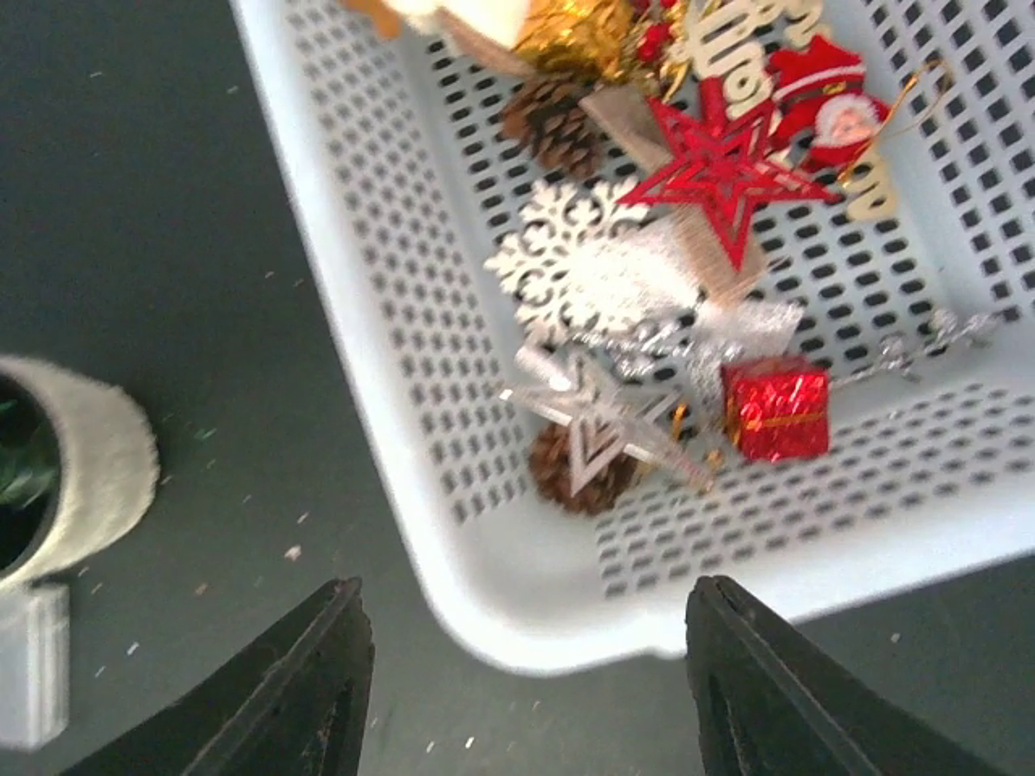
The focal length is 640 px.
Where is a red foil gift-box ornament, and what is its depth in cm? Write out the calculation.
Pixel: (778, 396)
Edges: (773, 358), (782, 460)
Apparent size = sqrt((782 - 773)**2 + (460 - 358)**2) = 102 px
Physical size ~ 4.0 cm
Depth = focal length * physical size / apparent size = 640 * 4.0 / 102 = 25.1 cm
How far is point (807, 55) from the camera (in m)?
0.27
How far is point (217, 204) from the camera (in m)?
0.33
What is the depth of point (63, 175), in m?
0.35
